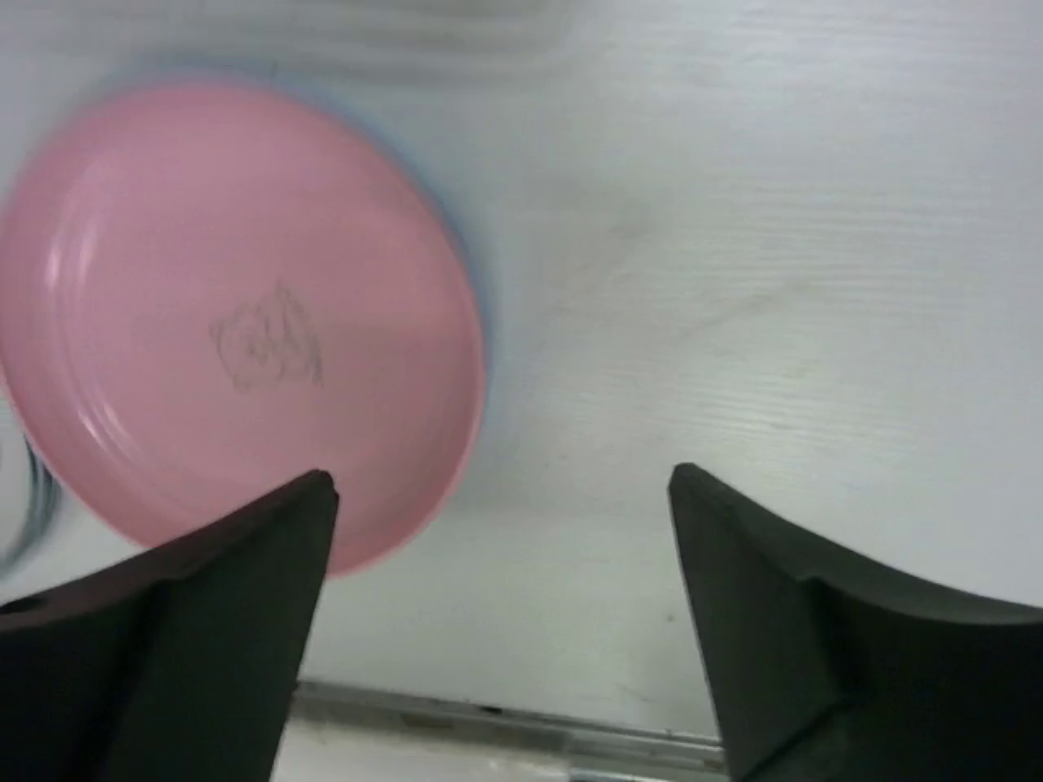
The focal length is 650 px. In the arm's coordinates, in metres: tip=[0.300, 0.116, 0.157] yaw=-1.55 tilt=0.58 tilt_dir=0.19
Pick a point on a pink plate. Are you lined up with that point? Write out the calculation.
Pink plate: pixel (240, 310)
Going straight down, the gripper lands at: (548, 349)
Offset right in the image ≈ -0.135 m
Offset up in the image ≈ 0.016 m
Image right, in the arm's axes = (cos(yaw), sin(yaw)) = (cos(-1.55), sin(-1.55)) = (0.021, -1.000)
Image up, in the arm's axes = (-sin(yaw), cos(yaw)) = (1.000, 0.021)
Move = offset right · image right + offset up · image up = -0.135 · (0.021, -1.000) + 0.016 · (1.000, 0.021) = (0.013, 0.135) m
Goal = tip + move = (0.300, 0.116) + (0.013, 0.135) = (0.313, 0.251) m
Length of the move = √(0.013² + 0.135²) = 0.136 m
Lined up (within 0.02 m)? 0.136 ≥ 0.02, so no
